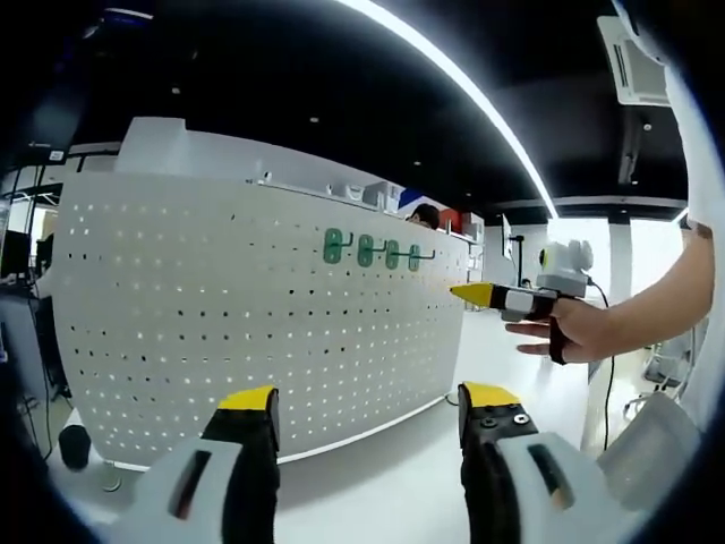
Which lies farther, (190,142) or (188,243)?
(190,142)

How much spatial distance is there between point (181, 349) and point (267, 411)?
0.191m

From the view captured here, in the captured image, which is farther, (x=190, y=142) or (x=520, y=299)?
(x=190, y=142)

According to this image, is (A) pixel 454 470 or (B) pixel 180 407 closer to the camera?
(B) pixel 180 407

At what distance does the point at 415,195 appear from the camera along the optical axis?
414.6 cm

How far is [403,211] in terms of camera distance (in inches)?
156.29

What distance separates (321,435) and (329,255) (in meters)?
0.268

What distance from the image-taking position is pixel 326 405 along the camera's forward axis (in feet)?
1.005

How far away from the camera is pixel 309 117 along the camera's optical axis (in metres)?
2.176

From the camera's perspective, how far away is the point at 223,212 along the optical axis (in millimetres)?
213

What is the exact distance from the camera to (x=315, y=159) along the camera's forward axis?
2844 mm

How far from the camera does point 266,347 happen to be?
25.2 cm

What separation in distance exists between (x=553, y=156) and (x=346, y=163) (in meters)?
3.142

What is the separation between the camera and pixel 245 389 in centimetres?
23.4

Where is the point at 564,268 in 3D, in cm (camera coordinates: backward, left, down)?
(-21.7, -24.1, -1.1)

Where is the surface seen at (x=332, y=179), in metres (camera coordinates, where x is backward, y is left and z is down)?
(-3.011, 0.455, -1.304)

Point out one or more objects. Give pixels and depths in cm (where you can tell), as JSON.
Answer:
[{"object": "smooth white tabletop", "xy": [374, 487]}, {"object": "white pegboard", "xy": [228, 317], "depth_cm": 22.3}]

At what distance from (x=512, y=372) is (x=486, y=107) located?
2.155 metres
